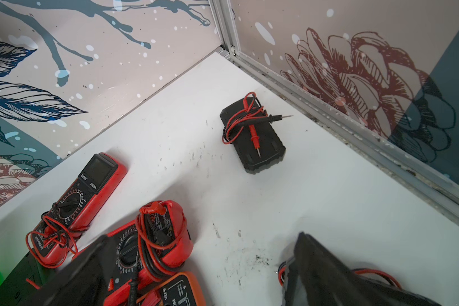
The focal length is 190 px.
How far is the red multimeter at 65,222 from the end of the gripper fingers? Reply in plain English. The Euclidean distance from the gripper fingertips to the red multimeter at 65,222 is 0.356 meters.
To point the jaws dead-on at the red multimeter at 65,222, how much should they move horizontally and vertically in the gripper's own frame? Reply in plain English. The alignment correction needed for the red multimeter at 65,222 in the gripper's frame is 0.248 meters left and 0.190 meters down.
